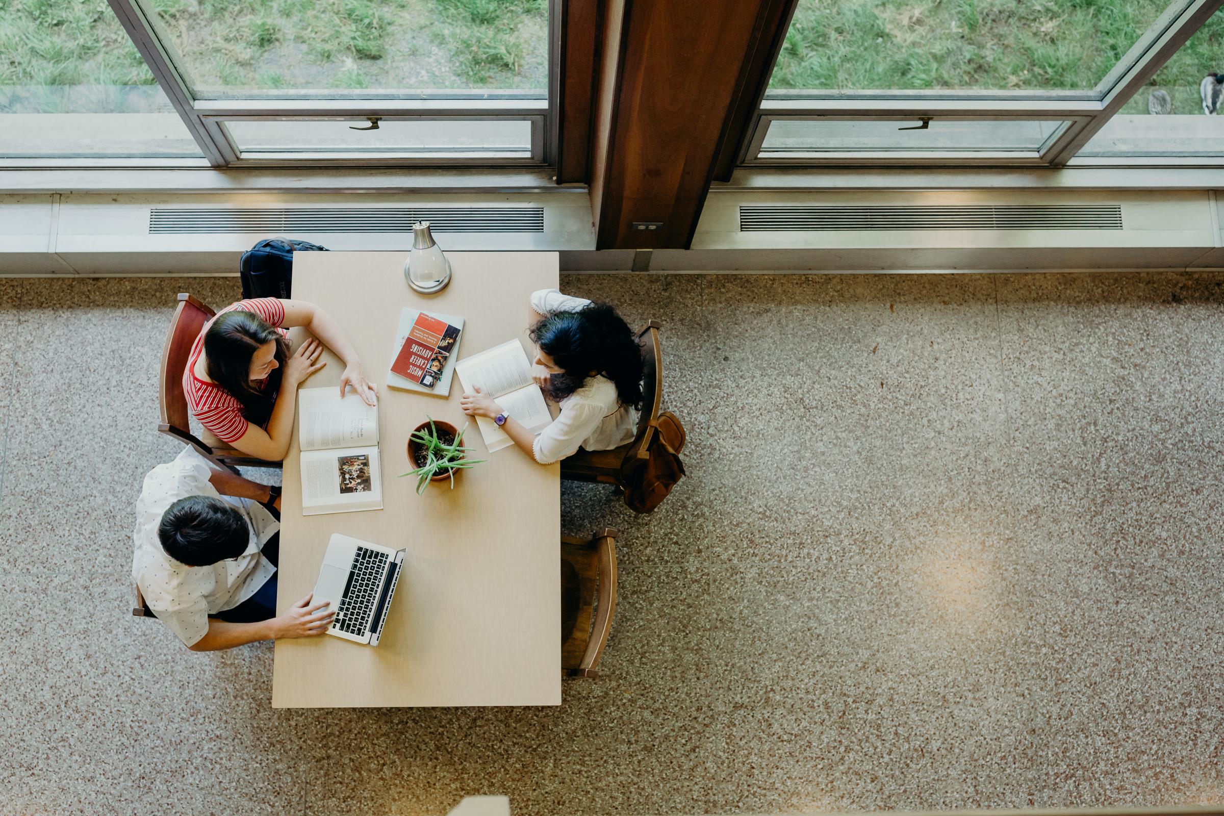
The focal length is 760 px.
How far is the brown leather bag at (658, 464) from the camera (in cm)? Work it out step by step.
Endpoints: (683, 428), (629, 507)
True size ~ 30.9 cm
Apparent size = sqrt((683 - 629)**2 + (507 - 428)**2) = 96 px
Distance = focal length * true size / apparent size = 760 * 30.9 / 96 = 244.6 cm
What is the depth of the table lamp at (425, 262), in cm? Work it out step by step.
Endpoints: (414, 223), (445, 286)
True size ~ 20.2 cm
Apparent size = sqrt((445 - 414)**2 + (286 - 223)**2) = 70 px
Distance = focal length * true size / apparent size = 760 * 20.2 / 70 = 219.3 cm
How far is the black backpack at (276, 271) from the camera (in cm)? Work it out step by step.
Endpoints: (245, 250), (327, 250)
True size ~ 25.8 cm
Apparent size = 327 - 245 = 82 px
Distance = focal length * true size / apparent size = 760 * 25.8 / 82 = 239.1 cm
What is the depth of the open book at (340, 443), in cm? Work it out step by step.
Endpoints: (335, 386), (343, 512)
True size ~ 34.8 cm
Apparent size = sqrt((343 - 335)**2 + (512 - 386)**2) = 126 px
Distance = focal length * true size / apparent size = 760 * 34.8 / 126 = 209.9 cm
